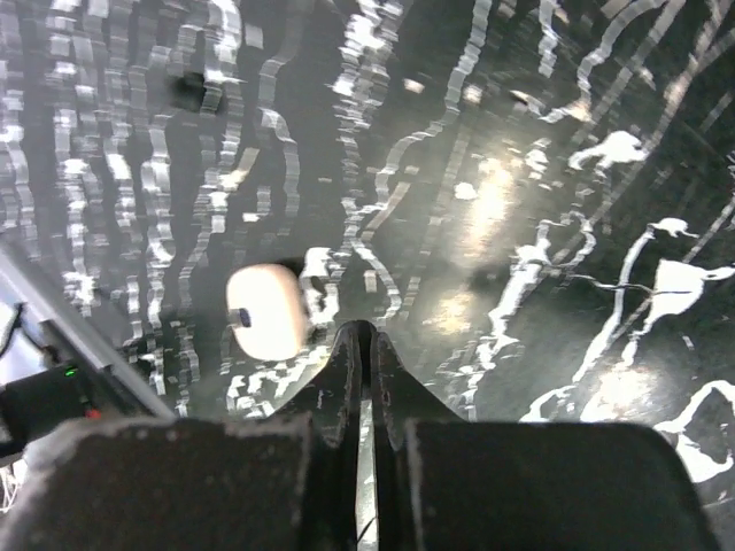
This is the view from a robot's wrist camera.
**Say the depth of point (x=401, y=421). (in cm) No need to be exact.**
Roughly 7 cm.

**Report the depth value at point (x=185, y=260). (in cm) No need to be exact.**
Roughly 32 cm.

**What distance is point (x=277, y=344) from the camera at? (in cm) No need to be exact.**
Roughly 24 cm.

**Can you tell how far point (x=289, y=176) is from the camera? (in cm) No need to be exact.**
Roughly 24 cm.

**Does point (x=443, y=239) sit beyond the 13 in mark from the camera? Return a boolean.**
False

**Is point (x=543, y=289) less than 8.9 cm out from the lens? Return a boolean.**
False

